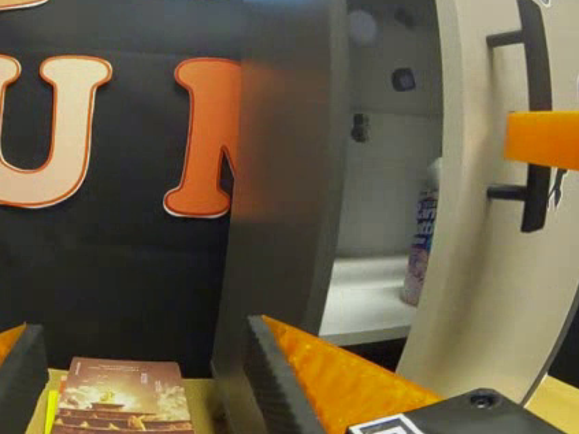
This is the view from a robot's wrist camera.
Between point (x=374, y=264) and point (x=263, y=311), the one lying at greater depth is point (x=374, y=264).
Point (x=379, y=175) lies at roughly 0.695 m from the camera.
Along the camera's viewing axis, point (x=216, y=114) is 0.753 m out.
In camera coordinates, point (x=400, y=81) has a depth of 0.678 m.
The estimated depth of point (x=95, y=232) from the camera is 0.745 m.
The distance between the lens and point (x=4, y=152) is 0.661 m.
A straight line from point (x=400, y=81) to point (x=216, y=114) would be 0.330 m long.
